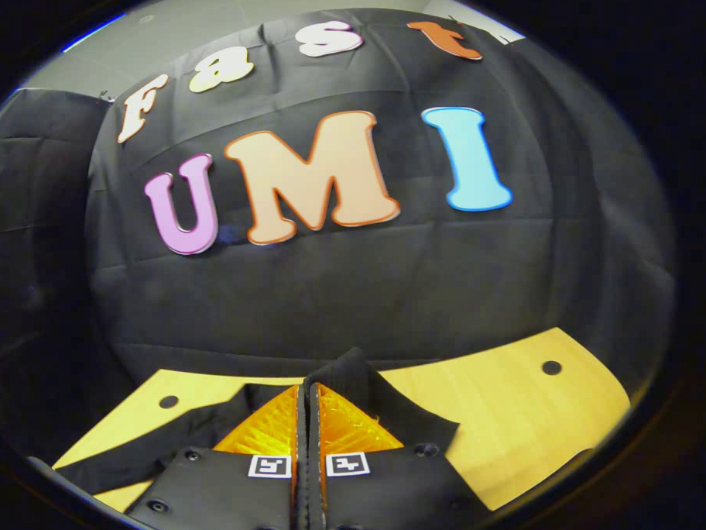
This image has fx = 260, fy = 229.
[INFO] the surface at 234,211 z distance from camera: 22 in.
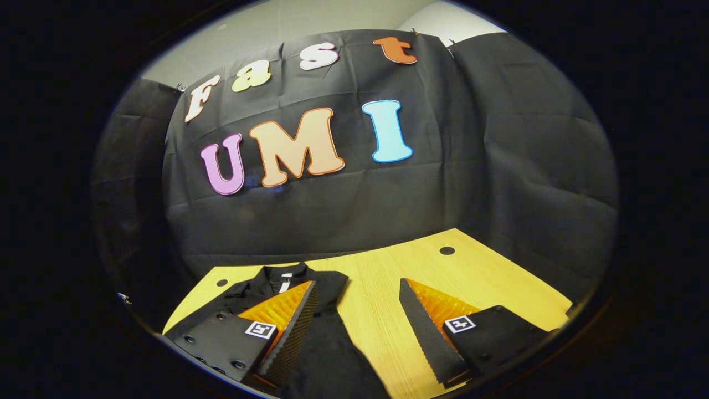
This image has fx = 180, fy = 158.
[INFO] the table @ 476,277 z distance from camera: 14 in.
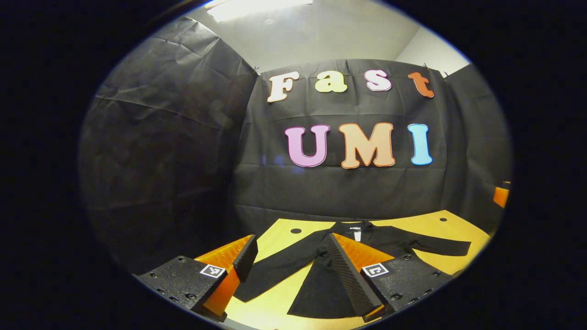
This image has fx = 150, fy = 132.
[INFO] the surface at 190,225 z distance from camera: 21 in.
